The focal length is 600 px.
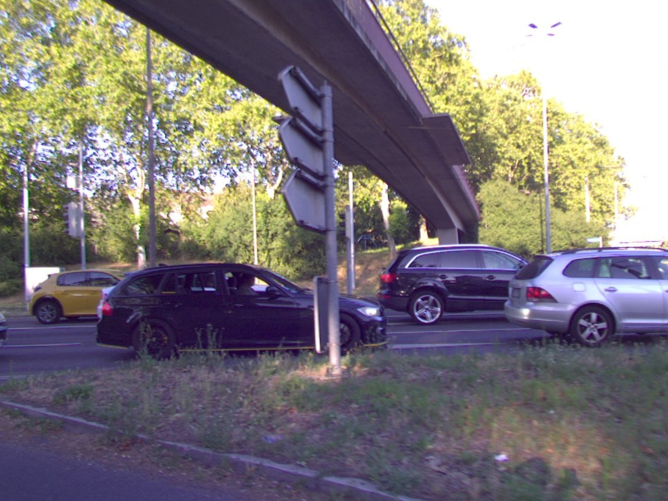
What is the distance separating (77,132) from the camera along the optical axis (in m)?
46.0

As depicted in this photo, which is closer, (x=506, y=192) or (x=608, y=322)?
(x=608, y=322)

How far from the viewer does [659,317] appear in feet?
28.6

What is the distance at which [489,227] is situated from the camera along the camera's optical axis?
47747mm

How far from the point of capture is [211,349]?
767cm

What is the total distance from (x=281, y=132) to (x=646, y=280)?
6.43 m

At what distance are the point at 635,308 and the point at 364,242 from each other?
2720 inches

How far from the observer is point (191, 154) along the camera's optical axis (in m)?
44.9

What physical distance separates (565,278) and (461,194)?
2904 centimetres

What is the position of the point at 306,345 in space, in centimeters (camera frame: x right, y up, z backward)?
(-35, -125, -819)

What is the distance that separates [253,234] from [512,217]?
20442mm

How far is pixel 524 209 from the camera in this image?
48.4 meters

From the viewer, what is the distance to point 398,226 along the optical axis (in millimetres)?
47100

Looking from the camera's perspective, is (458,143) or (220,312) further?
(458,143)

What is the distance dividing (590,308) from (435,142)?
55.0ft

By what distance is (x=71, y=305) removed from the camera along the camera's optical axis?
55.6 ft

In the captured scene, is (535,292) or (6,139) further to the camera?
(6,139)

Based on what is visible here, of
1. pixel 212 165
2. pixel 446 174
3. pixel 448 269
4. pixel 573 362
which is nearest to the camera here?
pixel 573 362

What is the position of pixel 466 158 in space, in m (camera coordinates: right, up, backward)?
(6.20, 4.18, -27.89)

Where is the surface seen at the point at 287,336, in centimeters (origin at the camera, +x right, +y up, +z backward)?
(-67, -125, -907)

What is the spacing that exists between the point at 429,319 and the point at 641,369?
6783 mm

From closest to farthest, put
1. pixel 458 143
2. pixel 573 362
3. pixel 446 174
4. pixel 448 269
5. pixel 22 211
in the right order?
pixel 573 362, pixel 448 269, pixel 458 143, pixel 446 174, pixel 22 211

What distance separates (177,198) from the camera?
171 ft
